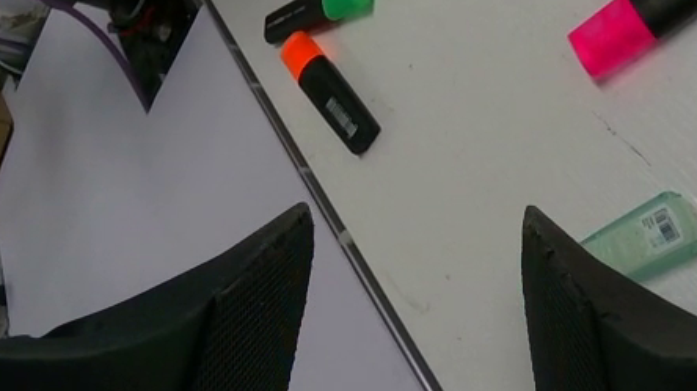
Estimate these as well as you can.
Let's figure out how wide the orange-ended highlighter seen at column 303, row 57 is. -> 0.025 metres
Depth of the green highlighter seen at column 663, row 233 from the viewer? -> 0.242 metres
